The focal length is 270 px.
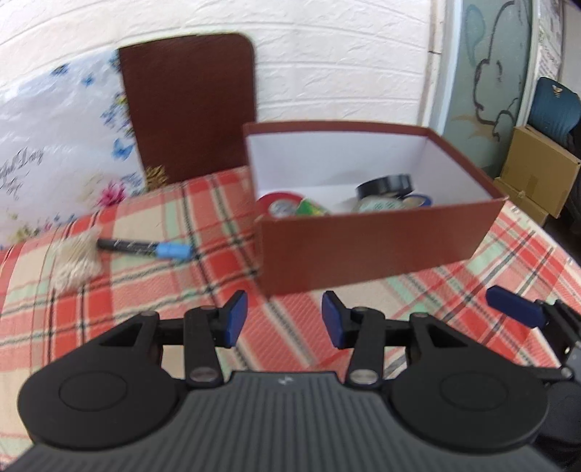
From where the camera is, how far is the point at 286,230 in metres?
0.194

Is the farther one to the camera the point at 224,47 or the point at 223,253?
the point at 224,47

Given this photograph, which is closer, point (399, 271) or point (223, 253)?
point (399, 271)

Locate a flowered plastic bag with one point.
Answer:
(55, 145)

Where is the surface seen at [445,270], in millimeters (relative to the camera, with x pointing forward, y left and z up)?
(284, -196, -44)

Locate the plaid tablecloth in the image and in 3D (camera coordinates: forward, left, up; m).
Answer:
(153, 287), at (0.260, 0.138, -0.057)

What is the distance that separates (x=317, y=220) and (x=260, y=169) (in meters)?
0.184

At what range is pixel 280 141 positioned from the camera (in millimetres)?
328

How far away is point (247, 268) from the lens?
0.284 metres

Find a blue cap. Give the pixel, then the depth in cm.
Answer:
(174,251), 28.4 cm

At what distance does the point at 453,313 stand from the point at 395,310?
69 mm

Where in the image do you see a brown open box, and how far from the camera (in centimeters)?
[378,243], 22.5 centimeters

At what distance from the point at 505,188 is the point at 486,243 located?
930mm

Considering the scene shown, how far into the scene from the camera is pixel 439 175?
34.3cm

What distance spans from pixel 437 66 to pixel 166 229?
728mm

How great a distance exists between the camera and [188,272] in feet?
0.916

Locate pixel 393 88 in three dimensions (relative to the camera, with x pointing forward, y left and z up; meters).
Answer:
(0.533, -0.260, 0.342)

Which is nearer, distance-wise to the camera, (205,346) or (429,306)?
(205,346)

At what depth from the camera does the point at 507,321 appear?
0.213 m

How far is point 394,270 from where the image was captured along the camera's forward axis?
0.269 meters

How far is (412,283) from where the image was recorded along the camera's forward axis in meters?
0.270
